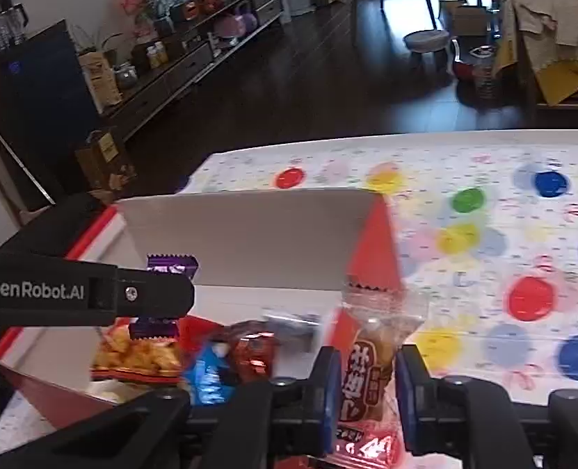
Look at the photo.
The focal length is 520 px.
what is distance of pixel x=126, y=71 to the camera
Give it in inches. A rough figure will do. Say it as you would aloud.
One hundred eleven inches.
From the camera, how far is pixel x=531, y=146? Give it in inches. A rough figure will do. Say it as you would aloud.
Twenty-three inches.
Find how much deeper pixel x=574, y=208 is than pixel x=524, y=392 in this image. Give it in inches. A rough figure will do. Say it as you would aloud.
Six inches.
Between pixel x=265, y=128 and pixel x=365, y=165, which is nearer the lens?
Pixel x=365, y=165.
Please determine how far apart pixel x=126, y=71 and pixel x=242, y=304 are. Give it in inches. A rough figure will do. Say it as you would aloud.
One hundred six inches.
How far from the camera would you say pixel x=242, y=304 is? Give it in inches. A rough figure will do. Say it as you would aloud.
Twenty inches.
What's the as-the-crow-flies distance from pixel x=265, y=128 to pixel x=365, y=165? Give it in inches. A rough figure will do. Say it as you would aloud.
Eighty-three inches.
